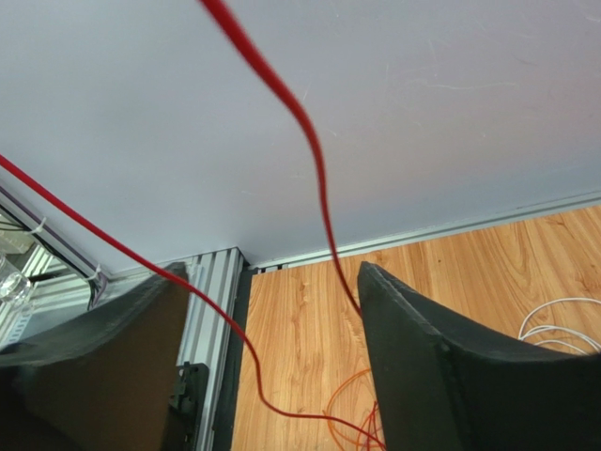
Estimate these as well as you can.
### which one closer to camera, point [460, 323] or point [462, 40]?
point [460, 323]

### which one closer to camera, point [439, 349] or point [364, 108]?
point [439, 349]

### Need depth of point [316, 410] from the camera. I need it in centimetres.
47.7 centimetres

